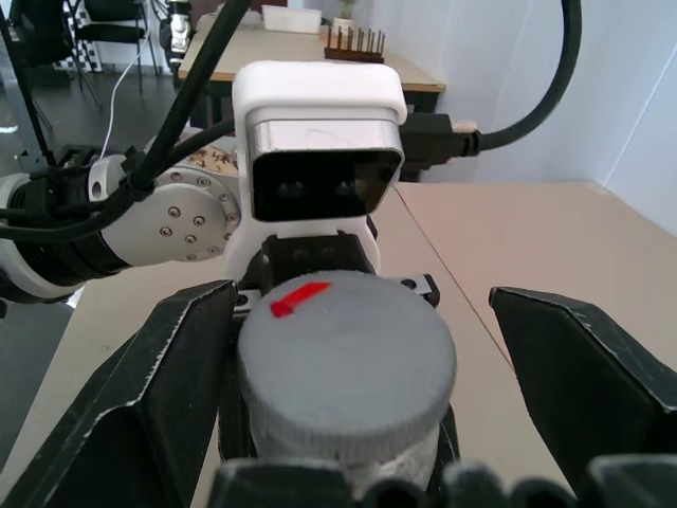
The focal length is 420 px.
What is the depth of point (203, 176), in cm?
20.5
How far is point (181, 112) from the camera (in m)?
0.117
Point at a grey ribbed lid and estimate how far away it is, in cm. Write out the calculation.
Pixel: (347, 354)
Edges: (238, 350), (448, 402)
Apparent span = √((448 − 238)² + (402 − 350)²) = 216 px
Actual span ≈ 4.3 cm
Depth = focal length × actual span ÷ apparent span = 420 × 4.3 ÷ 216 = 8.4 cm
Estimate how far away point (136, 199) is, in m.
0.146
